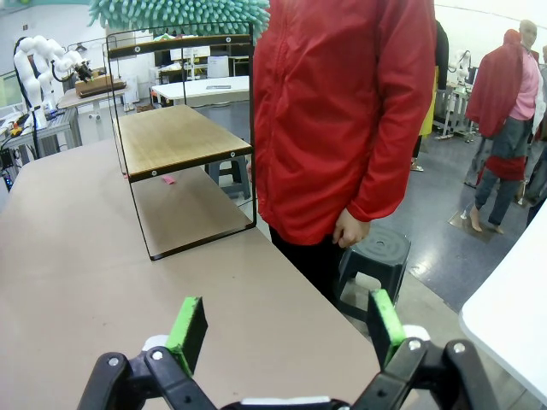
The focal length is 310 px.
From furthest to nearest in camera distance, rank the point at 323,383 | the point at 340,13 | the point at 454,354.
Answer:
1. the point at 340,13
2. the point at 323,383
3. the point at 454,354

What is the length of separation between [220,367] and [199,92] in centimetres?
176.3

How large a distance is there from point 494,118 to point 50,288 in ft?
7.740

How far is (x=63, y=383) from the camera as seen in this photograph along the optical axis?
285 mm

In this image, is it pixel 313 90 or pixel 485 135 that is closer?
pixel 313 90

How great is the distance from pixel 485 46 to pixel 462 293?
208.25 inches

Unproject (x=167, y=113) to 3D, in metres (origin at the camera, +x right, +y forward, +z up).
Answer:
(-0.266, 0.700, 0.250)

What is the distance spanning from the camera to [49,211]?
61.7 cm

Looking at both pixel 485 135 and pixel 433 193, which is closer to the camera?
pixel 485 135

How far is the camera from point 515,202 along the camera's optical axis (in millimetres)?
2478

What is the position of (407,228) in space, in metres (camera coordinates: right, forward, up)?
(0.974, 2.112, -0.106)

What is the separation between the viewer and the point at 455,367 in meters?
0.080

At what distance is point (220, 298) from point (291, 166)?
0.325m

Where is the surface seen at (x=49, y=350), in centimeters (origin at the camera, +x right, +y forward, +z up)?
(-32.0, 32.0, -19.4)

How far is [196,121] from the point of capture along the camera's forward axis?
24.57 inches

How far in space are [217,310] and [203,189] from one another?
0.371 meters

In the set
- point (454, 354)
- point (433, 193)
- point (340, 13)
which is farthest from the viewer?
point (433, 193)

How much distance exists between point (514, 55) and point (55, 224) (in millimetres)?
2447

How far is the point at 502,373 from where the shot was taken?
1035 mm

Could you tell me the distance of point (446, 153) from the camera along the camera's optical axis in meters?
3.504

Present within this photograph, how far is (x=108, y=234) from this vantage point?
55.2 cm

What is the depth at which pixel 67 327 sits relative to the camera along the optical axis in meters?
0.360

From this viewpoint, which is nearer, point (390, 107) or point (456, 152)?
point (390, 107)
